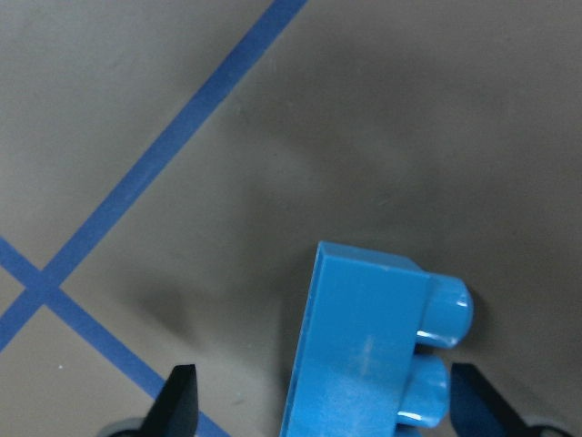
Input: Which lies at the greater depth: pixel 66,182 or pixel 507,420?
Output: pixel 66,182
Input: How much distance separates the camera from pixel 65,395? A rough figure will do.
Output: 0.18 metres
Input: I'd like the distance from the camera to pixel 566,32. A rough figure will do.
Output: 0.16 metres
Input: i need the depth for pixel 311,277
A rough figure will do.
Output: 0.17 metres
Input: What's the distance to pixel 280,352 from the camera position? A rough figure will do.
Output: 0.18 metres
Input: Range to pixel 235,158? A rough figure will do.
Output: 0.17 metres
